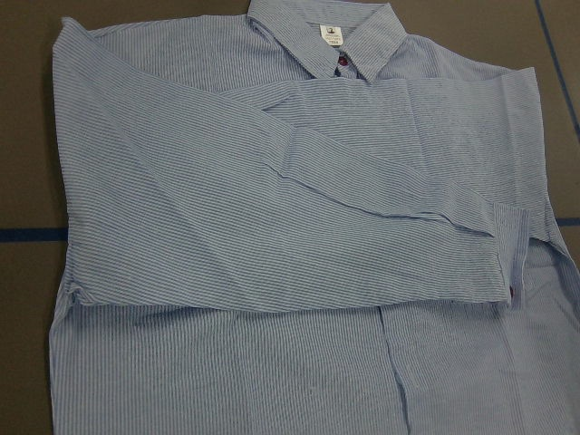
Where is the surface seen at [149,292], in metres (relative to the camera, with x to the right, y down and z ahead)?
(-0.105, 0.054, 0.315)

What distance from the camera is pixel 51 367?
0.282m

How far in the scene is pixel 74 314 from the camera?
300mm

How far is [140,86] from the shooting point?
1.207 feet

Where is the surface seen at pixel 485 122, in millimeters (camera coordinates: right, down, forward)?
(234, -117, 506)

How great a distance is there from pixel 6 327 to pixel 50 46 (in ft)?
0.751

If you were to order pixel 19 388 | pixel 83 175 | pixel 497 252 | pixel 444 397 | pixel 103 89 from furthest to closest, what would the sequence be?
pixel 497 252, pixel 444 397, pixel 103 89, pixel 83 175, pixel 19 388

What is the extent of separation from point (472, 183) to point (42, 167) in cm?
42.1

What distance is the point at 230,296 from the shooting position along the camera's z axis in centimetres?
34.2

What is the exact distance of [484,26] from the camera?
1.872 feet

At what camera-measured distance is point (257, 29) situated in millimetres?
427

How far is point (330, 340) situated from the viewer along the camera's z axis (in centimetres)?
36.3

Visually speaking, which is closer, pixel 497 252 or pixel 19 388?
pixel 19 388

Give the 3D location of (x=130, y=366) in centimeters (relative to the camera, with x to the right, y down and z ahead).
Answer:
(-11.5, 10.5, 30.1)

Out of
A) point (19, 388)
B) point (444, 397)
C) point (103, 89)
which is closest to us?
point (19, 388)

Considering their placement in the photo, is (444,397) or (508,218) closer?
(444,397)

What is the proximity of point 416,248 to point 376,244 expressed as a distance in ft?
0.152

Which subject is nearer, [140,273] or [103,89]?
[140,273]

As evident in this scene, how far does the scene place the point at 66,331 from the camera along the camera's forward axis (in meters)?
0.293

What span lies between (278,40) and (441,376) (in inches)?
14.20

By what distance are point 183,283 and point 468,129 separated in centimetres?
36.6

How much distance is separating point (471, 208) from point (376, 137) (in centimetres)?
12.9

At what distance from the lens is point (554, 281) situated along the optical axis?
473 millimetres
